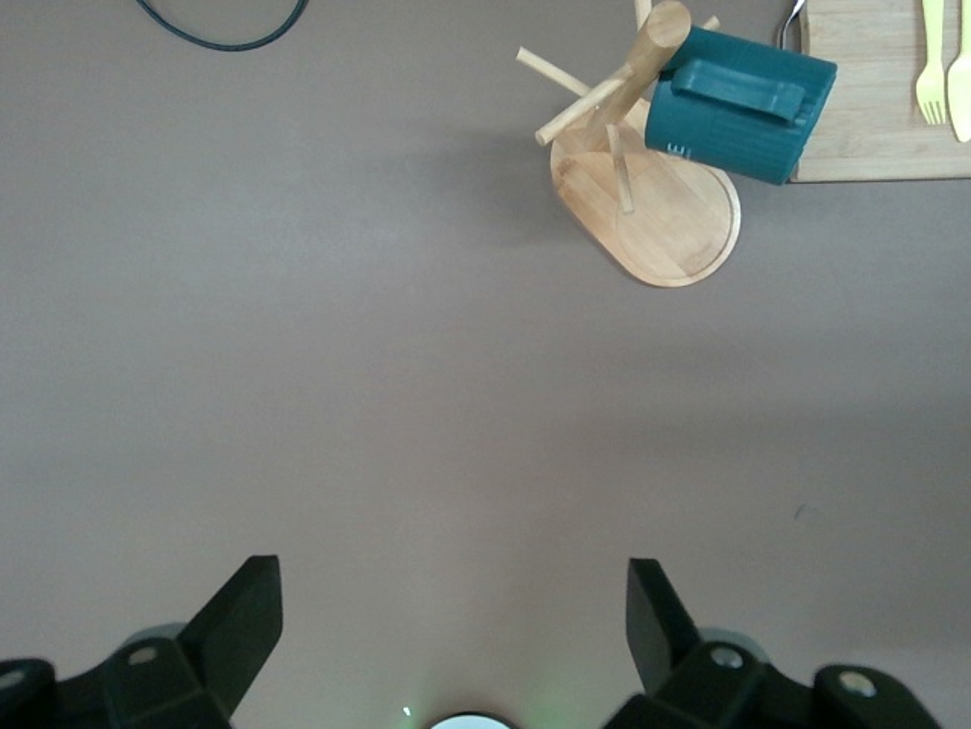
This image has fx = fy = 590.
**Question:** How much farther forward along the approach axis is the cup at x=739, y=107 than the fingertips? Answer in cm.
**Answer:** 20.9 cm.

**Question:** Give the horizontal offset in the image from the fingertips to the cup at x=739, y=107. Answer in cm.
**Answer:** Right: 16.1 cm.

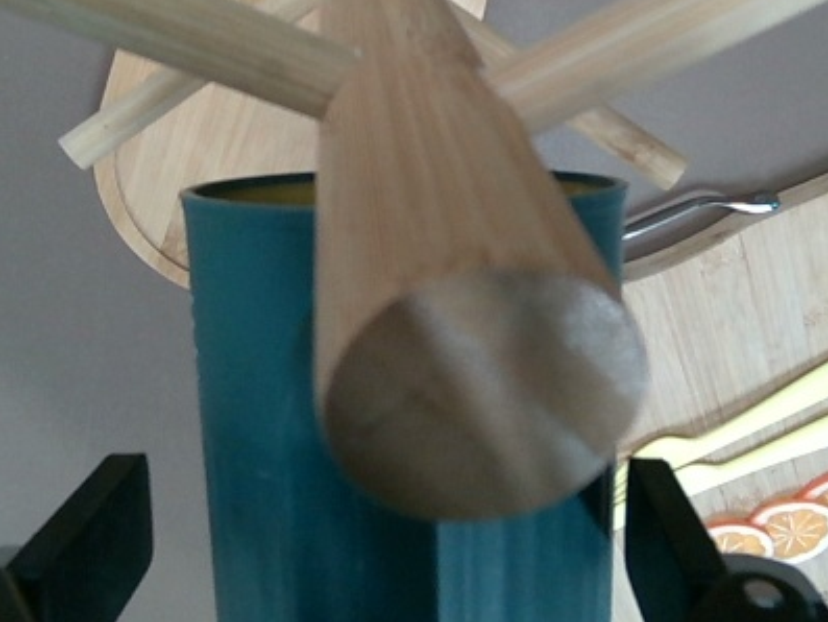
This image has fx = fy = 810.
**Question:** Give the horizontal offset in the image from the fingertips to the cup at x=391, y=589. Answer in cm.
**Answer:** Right: 0.4 cm.

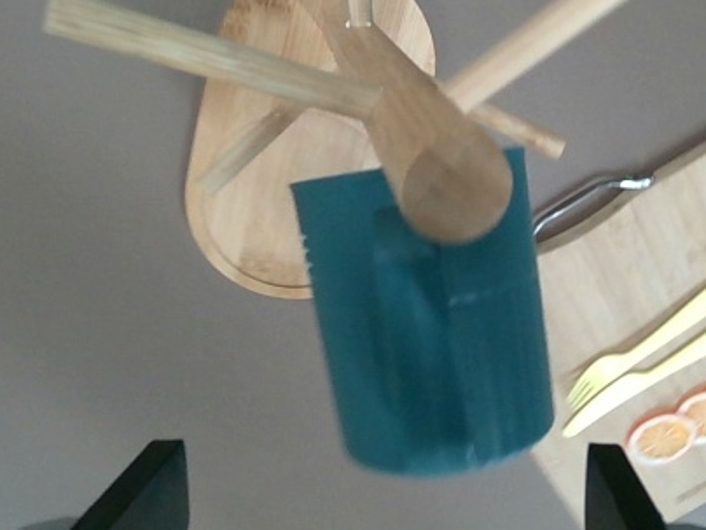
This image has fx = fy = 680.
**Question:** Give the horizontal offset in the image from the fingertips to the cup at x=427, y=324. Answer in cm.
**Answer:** Right: 1.0 cm.

